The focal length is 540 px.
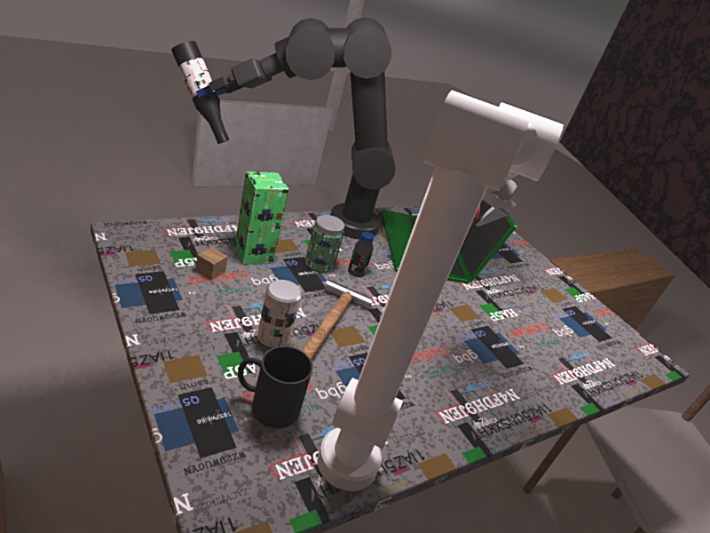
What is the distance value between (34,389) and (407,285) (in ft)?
5.490

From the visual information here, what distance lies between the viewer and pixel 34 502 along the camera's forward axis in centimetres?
150.1

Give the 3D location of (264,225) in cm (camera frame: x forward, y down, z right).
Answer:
(117.4, -9.0, -19.9)

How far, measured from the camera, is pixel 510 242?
165.5 cm

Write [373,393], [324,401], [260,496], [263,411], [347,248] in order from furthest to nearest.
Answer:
[347,248] > [324,401] > [263,411] > [260,496] > [373,393]

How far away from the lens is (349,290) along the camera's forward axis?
3.930 ft

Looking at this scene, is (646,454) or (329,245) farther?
(646,454)

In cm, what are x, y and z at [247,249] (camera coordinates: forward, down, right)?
(119.4, -3.9, -24.0)

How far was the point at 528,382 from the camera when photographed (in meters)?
1.137

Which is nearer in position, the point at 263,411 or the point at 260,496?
the point at 260,496

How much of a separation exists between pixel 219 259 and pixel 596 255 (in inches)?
66.27

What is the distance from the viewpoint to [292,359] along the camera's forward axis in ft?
2.954

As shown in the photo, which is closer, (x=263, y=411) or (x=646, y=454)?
(x=263, y=411)

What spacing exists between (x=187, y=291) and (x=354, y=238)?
0.498 metres

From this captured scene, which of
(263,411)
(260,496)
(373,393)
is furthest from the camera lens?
(263,411)

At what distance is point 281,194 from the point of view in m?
1.146

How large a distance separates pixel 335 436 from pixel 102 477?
1107 millimetres

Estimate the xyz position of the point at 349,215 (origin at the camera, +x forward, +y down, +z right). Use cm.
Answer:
(143.5, -13.7, -1.5)

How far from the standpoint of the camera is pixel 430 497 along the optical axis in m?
1.839

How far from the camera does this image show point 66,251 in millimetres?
2388

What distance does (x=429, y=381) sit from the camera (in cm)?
106.2

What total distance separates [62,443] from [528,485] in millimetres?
1575

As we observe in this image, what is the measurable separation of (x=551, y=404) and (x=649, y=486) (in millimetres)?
678
